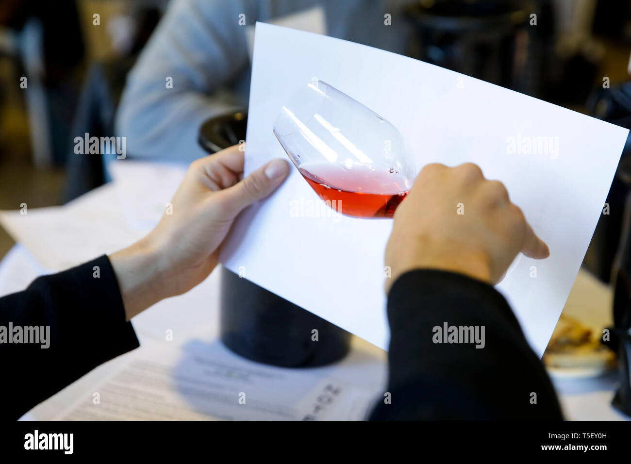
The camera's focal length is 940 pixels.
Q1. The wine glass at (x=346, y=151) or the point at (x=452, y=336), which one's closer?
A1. point at (x=452, y=336)

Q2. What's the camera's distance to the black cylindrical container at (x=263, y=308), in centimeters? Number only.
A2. 85.1

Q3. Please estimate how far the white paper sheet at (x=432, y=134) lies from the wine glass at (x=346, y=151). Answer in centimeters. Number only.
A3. 6.9

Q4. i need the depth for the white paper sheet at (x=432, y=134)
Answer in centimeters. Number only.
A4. 72.0

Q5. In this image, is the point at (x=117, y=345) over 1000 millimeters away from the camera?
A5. No

